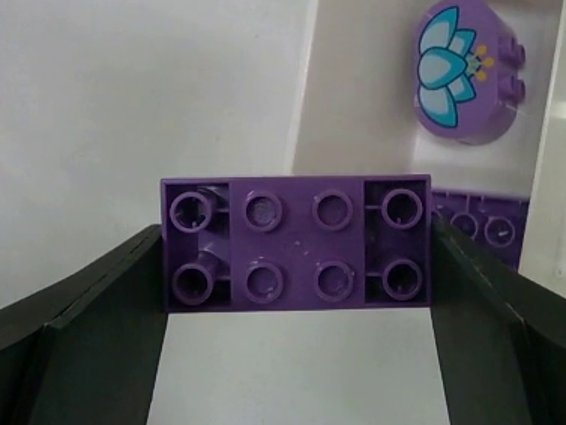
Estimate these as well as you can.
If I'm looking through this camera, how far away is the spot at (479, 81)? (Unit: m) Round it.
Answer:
0.24
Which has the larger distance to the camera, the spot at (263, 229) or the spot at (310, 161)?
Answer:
spot at (310, 161)
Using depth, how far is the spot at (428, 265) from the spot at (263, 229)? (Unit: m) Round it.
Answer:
0.04
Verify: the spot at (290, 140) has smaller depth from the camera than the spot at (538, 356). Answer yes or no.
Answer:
no
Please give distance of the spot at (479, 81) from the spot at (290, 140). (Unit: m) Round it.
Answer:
0.09
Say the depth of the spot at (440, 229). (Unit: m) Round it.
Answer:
0.13
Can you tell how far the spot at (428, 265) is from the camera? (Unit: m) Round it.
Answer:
0.14
